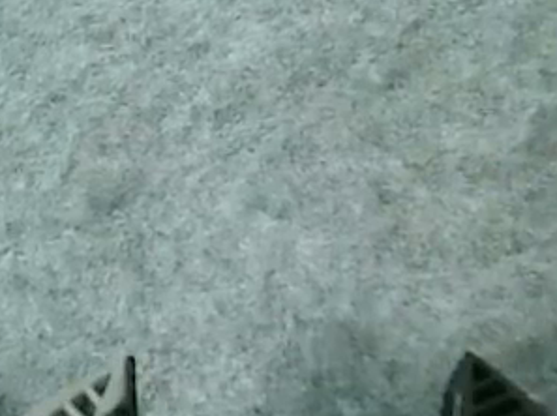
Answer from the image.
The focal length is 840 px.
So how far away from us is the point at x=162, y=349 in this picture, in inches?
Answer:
7.3 inches from the camera.
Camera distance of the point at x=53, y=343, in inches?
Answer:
7.6 inches or so.
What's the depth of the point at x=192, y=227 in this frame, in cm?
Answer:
Around 19.7 centimeters.
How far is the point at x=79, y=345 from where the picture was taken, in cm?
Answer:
Roughly 19.2 centimeters.
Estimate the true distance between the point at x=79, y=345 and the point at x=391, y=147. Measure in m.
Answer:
0.084 meters
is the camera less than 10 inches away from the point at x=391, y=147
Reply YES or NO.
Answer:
YES
